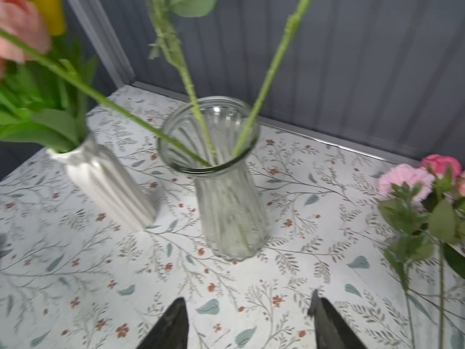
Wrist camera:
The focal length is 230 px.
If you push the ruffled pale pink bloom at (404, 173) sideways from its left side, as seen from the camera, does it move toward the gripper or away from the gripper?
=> Away from the gripper
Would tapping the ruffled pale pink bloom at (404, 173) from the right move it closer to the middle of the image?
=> Yes
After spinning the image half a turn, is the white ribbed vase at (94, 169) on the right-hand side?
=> Yes
